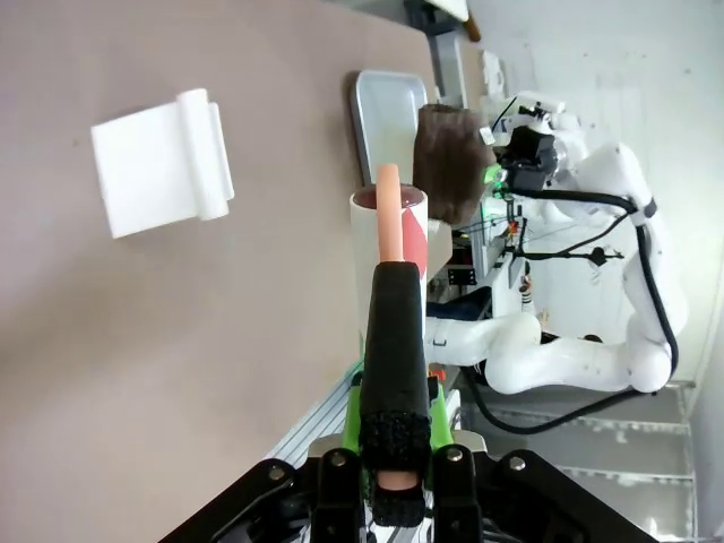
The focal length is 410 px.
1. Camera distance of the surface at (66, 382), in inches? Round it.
roughly 11in
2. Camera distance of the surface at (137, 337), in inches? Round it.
roughly 14in
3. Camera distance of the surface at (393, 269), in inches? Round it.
roughly 6in
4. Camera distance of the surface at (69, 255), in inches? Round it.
roughly 11in
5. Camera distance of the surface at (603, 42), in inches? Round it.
roughly 101in
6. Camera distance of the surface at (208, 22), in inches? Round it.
roughly 15in
